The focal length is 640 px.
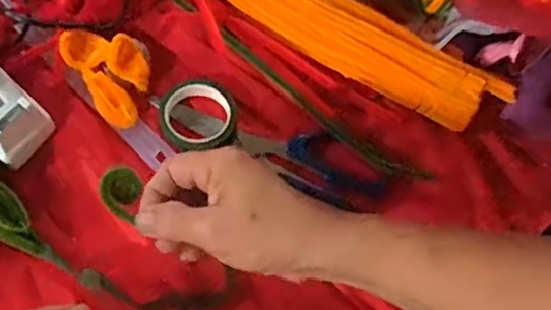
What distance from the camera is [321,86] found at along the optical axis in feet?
1.598

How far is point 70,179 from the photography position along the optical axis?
0.459 metres

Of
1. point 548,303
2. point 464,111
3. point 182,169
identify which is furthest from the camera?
point 464,111

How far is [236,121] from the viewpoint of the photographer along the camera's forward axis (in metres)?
0.479

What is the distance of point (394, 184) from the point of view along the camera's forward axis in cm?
47.6

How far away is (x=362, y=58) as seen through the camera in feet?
1.591

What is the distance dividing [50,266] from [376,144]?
25.0 centimetres

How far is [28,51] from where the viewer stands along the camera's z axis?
0.482m

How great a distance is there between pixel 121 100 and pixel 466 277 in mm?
271

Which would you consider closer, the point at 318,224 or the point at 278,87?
the point at 318,224

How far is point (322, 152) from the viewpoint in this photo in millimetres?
478

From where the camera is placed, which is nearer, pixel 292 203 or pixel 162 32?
pixel 292 203

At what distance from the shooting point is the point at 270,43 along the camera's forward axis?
0.493 metres

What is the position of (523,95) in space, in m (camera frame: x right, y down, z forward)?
(0.180, -0.043, 0.494)

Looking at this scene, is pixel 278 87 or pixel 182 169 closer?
pixel 182 169

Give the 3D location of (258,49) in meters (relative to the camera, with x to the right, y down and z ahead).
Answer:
(-0.013, -0.081, 0.495)

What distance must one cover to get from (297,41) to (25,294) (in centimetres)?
27.0

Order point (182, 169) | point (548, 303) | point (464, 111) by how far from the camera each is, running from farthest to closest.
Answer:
point (464, 111)
point (182, 169)
point (548, 303)

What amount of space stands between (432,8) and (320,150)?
0.148m

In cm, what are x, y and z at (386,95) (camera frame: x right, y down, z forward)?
(8.2, -4.4, 48.8)

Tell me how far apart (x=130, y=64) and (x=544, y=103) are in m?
0.306

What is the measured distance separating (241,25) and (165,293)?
0.697ft

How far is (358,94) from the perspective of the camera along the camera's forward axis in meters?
0.487
